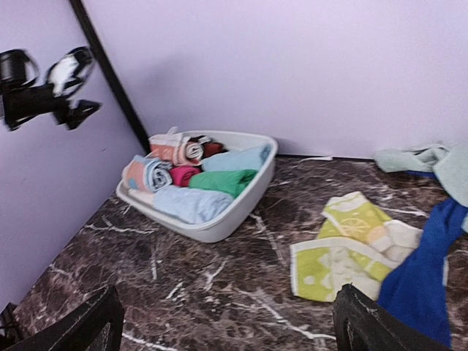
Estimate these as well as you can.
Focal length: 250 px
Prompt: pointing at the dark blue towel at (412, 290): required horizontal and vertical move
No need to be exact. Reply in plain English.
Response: Needs 235 millimetres right and 146 millimetres down to point at the dark blue towel at (412, 290).

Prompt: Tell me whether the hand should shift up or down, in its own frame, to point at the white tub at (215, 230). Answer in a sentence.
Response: For pointing at the white tub at (215, 230), the required vertical shift in the tool frame is down.

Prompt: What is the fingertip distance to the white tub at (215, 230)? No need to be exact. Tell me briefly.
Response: 322 millimetres away.

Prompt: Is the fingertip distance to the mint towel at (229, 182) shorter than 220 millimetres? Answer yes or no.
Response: no

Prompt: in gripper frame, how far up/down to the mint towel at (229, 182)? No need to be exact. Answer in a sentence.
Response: The up/down offset of the mint towel at (229, 182) from the tool axis, in the gripper's frame, is 116 millimetres down.

